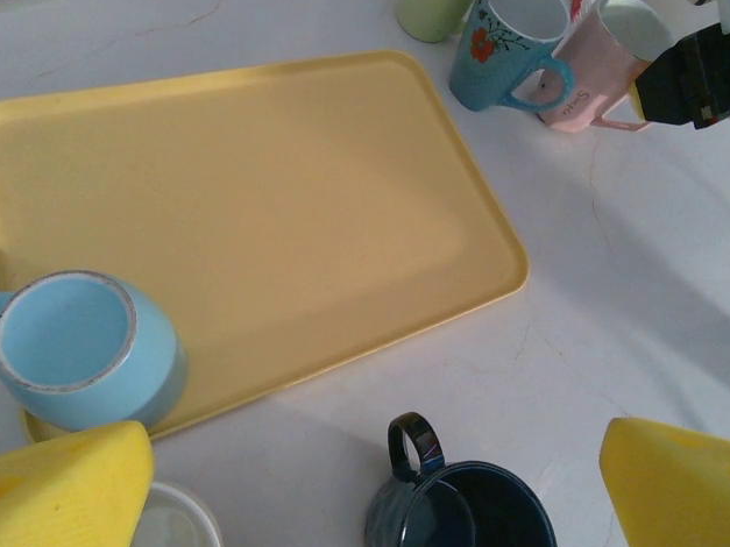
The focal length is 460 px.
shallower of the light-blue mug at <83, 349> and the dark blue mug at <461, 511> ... the light-blue mug
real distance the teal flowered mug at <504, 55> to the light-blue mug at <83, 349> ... 14.9 inches
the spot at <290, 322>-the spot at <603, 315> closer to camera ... the spot at <290, 322>
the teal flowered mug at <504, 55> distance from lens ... 15.3 inches
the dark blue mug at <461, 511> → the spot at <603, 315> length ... 8.6 inches
